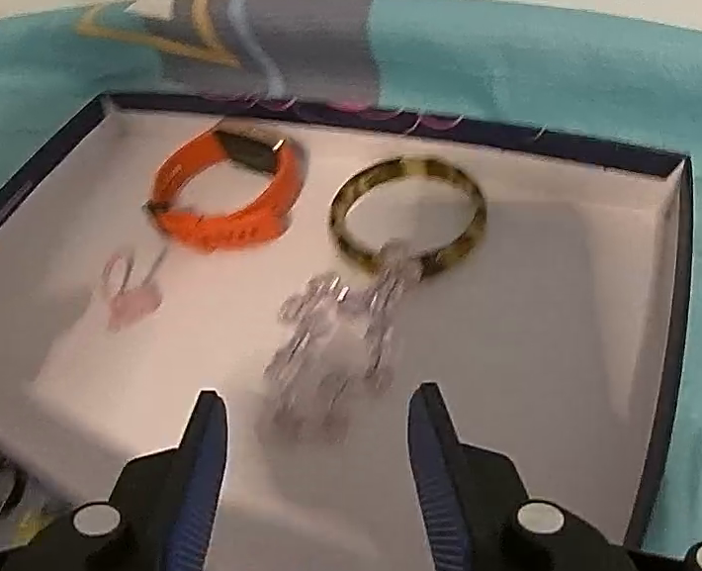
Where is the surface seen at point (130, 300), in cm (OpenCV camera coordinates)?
(-9.1, 0.7, 23.9)

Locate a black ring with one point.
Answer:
(2, 484)

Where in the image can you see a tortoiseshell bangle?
(407,217)

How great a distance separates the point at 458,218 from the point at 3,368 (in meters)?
0.20

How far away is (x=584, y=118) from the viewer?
0.26 m

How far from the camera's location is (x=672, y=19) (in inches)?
8.97

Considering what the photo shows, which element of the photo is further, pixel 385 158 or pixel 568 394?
pixel 385 158

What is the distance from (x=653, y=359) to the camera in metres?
0.17

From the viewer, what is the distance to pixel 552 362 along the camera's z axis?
18.8 cm

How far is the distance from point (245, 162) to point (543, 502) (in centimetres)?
22.4

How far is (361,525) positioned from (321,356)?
0.203 feet

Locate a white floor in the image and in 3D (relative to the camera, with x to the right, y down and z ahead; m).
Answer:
[618, 286], at (0.095, 0.001, 0.201)

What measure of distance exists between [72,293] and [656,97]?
10.84 inches

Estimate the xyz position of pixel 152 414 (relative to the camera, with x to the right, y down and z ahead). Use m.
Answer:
(-0.069, 0.046, 0.203)

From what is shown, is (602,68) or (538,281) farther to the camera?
(602,68)

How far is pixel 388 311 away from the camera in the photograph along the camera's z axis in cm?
21.2

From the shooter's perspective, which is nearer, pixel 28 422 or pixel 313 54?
pixel 28 422

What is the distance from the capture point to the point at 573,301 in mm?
201

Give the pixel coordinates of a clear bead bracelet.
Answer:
(335,335)

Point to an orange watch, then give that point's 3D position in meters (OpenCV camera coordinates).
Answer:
(226, 190), at (-0.057, -0.044, 0.274)

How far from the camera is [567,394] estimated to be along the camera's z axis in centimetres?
18.0

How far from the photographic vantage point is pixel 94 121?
12.16 inches
